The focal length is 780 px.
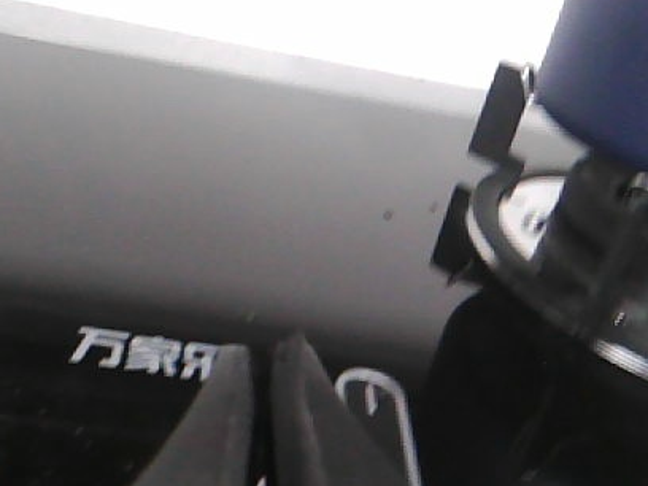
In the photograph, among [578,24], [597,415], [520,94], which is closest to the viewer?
[597,415]

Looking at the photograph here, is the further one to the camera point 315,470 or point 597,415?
point 597,415

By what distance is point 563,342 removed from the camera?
0.30m

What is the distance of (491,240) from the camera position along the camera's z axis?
328 millimetres

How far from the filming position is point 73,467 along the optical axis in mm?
195

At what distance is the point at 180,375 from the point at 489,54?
42.2cm

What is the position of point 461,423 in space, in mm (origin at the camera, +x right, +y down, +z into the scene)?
(41, 54, 245)

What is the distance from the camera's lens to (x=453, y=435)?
23.9 cm

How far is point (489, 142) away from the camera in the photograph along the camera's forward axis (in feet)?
1.29

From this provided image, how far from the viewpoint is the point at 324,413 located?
9.3cm

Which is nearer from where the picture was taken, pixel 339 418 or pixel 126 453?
pixel 339 418

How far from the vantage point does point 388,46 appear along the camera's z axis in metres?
0.57

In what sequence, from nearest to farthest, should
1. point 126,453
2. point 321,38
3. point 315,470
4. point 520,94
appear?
point 315,470 < point 126,453 < point 520,94 < point 321,38

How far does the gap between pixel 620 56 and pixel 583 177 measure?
0.195ft

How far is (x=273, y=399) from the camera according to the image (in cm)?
10.0

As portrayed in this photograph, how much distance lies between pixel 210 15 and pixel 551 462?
0.40m

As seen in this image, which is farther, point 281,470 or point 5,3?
point 5,3

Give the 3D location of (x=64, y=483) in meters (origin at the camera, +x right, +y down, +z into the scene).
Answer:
(-0.063, 0.058, 0.191)

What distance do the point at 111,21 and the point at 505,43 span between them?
0.931 ft

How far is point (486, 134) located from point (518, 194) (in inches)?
1.48

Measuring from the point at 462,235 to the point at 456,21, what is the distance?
0.27 metres

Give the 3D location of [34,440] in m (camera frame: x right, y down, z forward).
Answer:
(-0.073, 0.050, 0.199)

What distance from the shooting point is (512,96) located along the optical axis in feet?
1.22
